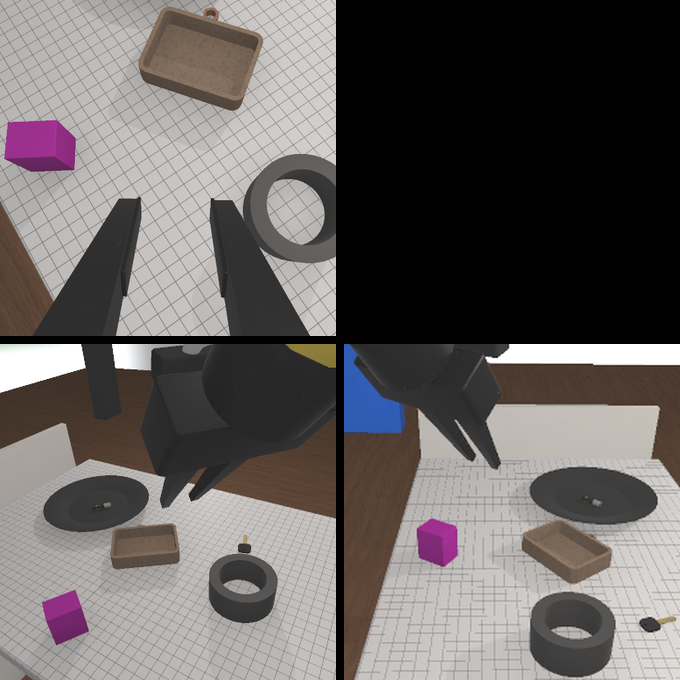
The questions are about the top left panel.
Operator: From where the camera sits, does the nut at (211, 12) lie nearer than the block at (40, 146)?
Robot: no
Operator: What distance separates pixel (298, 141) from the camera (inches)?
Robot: About 15 in.
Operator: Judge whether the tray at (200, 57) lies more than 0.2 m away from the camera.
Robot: yes
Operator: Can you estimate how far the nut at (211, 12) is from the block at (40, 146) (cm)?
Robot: Approximately 28 cm.
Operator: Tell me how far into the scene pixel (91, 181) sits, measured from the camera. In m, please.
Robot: The camera is 0.39 m from pixel (91, 181).
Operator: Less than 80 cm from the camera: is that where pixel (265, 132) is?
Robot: yes
